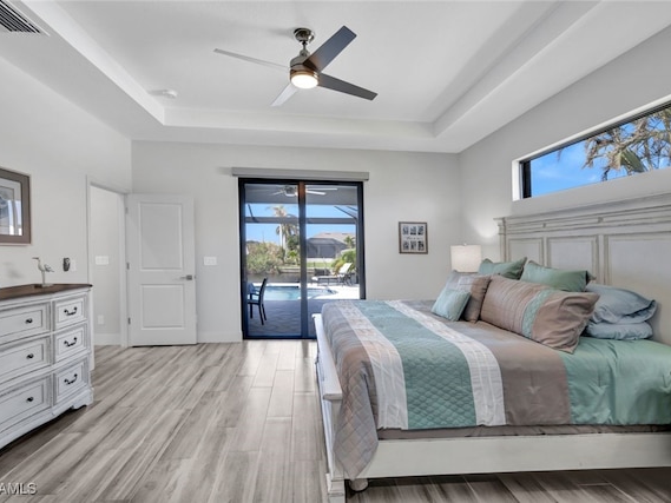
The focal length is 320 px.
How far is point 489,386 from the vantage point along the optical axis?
1.67 metres

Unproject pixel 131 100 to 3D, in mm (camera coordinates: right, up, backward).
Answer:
(-1989, 1470, -3133)

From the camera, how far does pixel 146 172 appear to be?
4296 mm

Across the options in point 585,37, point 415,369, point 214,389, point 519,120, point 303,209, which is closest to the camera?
point 415,369

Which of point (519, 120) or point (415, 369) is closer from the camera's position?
point (415, 369)

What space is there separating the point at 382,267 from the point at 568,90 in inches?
112

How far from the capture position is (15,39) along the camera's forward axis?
2.20 meters

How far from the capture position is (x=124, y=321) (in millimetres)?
4181

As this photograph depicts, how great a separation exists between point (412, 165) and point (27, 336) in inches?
178

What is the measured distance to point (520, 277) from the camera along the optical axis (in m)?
2.88

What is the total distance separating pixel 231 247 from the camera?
445cm

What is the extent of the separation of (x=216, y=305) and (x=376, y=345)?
3.18 meters

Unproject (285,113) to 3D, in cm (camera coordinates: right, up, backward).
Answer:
(-60, 166, -388)

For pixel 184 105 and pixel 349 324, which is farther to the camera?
pixel 184 105

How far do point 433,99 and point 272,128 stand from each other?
186 centimetres

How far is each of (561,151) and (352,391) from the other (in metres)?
3.04

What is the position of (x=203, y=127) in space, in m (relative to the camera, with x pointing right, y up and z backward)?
(-1.55, 1.46, -3.79)

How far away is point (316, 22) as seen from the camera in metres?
2.36

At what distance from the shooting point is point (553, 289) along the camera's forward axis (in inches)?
86.2

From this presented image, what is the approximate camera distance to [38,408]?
2.18 m

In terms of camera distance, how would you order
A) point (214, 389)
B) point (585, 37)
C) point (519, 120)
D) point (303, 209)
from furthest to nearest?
1. point (303, 209)
2. point (519, 120)
3. point (214, 389)
4. point (585, 37)

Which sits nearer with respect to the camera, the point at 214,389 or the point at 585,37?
the point at 585,37

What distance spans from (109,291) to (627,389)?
17.2ft
